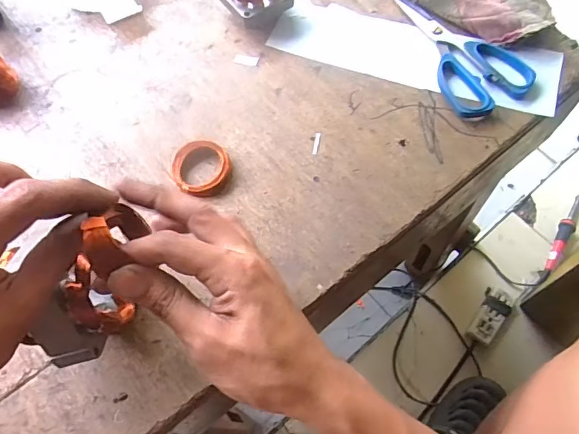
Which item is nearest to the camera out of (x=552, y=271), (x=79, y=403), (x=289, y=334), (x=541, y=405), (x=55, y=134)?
(x=289, y=334)

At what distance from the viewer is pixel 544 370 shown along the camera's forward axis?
0.403 m

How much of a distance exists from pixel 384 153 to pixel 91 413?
311 mm

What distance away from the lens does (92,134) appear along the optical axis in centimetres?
43.9

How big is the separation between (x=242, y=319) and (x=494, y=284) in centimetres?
74.8

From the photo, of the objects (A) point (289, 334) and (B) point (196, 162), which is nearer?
(A) point (289, 334)

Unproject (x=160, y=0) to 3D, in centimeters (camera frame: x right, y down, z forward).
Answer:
(-14.1, -23.9, 51.3)

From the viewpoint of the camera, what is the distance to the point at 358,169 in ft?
1.335

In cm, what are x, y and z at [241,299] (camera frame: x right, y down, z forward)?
(-2.5, 4.5, 24.7)

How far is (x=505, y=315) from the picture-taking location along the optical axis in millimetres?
815

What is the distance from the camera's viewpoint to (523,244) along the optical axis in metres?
0.881

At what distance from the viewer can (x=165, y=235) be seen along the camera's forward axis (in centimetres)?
25.3

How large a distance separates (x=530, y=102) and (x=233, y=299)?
0.355 meters

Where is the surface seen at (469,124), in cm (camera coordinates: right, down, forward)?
(17.2, -8.9, 41.9)

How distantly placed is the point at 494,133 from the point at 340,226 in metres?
0.176

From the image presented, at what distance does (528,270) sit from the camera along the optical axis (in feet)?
2.821

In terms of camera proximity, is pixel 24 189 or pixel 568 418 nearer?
pixel 24 189

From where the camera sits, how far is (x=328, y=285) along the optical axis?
36.1cm

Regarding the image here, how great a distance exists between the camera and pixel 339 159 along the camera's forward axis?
0.412 metres

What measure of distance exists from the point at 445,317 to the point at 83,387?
66.3cm

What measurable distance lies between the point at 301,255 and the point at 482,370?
62.2 cm

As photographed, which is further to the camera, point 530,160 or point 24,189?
point 530,160

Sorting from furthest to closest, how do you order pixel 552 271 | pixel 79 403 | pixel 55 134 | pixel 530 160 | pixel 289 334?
pixel 530 160 > pixel 552 271 > pixel 55 134 > pixel 79 403 > pixel 289 334
